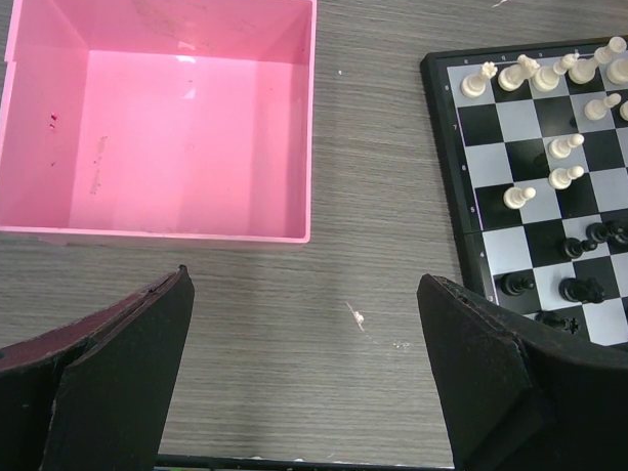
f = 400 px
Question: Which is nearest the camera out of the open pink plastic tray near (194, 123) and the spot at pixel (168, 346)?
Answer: Looks like the spot at pixel (168, 346).

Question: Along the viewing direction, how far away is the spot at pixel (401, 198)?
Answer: About 301 mm.

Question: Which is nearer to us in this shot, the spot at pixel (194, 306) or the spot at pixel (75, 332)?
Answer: The spot at pixel (75, 332).

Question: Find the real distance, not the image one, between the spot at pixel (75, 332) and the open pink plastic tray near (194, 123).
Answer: Roughly 232 mm.

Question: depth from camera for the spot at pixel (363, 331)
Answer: I'd estimate 284 mm.

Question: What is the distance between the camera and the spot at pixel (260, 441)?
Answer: I'd say 267 mm.

